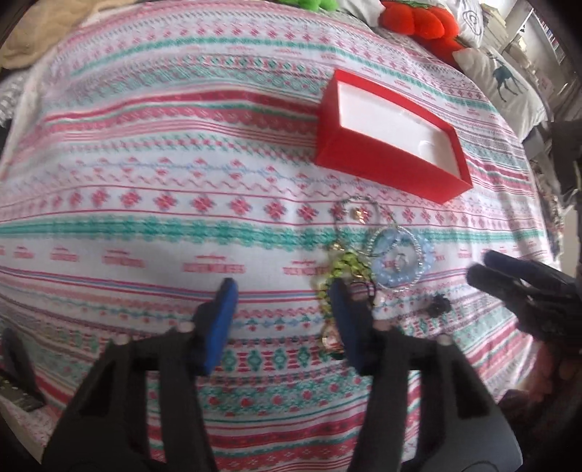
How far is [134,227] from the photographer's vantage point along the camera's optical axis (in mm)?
134

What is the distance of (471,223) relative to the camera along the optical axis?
23.5 centimetres

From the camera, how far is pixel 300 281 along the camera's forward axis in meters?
0.166

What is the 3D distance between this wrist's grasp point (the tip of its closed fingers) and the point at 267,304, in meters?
0.028

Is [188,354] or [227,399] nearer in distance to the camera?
[188,354]

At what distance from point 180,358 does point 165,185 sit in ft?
0.440

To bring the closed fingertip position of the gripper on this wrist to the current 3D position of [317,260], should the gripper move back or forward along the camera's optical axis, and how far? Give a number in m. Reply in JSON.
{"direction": "forward", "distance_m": 0.046}

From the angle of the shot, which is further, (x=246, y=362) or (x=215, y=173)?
(x=215, y=173)

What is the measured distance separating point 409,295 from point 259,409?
16.3 centimetres

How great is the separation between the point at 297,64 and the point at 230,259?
0.253m

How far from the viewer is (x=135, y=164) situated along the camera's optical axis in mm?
150

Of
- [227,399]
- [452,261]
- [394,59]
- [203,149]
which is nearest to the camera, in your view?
[227,399]

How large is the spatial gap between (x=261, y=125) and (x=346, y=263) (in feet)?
0.500

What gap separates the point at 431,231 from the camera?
0.694ft

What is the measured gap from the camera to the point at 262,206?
0.177 metres

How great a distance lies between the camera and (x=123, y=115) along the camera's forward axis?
0.168m

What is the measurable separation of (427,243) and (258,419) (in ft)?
0.751

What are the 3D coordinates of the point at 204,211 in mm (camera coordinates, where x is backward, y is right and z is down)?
(-158, -57, -13)

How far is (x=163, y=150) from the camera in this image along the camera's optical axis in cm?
16.3

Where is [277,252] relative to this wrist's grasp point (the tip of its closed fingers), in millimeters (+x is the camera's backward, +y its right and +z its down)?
(-38, -3, -17)

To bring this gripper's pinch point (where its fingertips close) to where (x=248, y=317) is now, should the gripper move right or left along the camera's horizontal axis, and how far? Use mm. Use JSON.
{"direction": "left", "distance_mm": 22}

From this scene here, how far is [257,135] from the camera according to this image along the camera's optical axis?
0.201 m

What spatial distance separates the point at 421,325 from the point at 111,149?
1.090 feet

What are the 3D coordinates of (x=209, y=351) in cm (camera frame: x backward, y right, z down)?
(-7.1, -2.7, 4.5)

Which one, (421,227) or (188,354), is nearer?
(188,354)

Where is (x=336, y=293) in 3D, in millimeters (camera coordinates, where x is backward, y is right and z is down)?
(-103, 26, 31)

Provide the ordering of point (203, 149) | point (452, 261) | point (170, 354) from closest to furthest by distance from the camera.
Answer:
1. point (170, 354)
2. point (203, 149)
3. point (452, 261)
